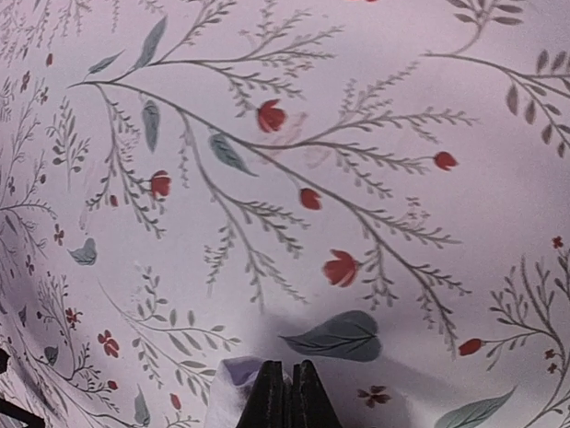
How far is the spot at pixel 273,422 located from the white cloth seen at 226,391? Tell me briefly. Best guess: 4.0 cm.
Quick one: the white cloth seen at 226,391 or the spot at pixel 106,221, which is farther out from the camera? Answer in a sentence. The spot at pixel 106,221, it's more distant.
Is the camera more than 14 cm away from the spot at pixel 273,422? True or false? false
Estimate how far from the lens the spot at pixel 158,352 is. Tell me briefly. Close to 12.6 cm.
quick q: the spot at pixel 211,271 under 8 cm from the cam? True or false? false
